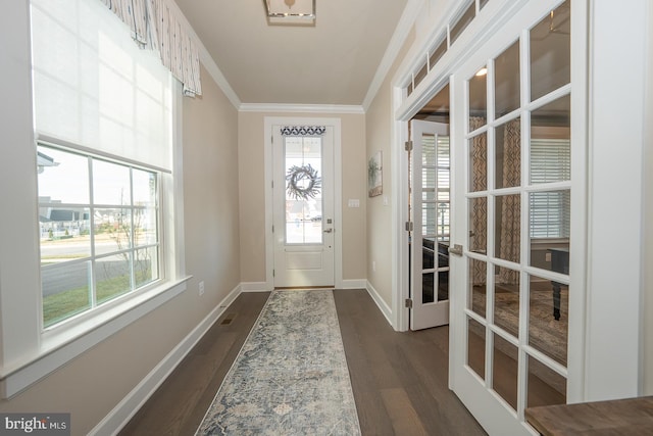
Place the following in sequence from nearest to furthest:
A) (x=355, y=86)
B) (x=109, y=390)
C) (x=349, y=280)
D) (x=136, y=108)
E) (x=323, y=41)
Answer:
(x=109, y=390) → (x=136, y=108) → (x=323, y=41) → (x=355, y=86) → (x=349, y=280)

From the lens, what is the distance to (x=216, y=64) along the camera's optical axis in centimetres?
268

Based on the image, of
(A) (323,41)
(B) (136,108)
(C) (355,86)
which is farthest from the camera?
(C) (355,86)

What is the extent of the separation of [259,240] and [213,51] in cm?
234

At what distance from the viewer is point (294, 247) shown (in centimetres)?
382

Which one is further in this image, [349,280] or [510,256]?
[349,280]

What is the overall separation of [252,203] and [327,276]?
154cm

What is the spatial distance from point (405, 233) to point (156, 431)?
2.20 meters

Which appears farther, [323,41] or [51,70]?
[323,41]

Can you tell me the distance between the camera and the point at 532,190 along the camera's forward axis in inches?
40.4

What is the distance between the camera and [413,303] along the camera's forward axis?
246 cm

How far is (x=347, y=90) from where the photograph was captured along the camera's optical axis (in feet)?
10.7

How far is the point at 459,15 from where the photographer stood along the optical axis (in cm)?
145

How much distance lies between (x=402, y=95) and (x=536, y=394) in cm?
229

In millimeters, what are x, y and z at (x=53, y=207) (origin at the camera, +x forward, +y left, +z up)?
(1134, 1208, 45)

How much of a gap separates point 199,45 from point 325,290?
125 inches

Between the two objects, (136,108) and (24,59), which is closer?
(24,59)

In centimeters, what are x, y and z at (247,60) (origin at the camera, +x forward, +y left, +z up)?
(261, 81, 160)

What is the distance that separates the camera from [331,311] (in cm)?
294

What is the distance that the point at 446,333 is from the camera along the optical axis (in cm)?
240

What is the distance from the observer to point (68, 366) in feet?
3.67

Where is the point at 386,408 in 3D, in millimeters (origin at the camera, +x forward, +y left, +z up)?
(1494, -348, -1113)

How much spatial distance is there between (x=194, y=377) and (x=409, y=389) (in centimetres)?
147
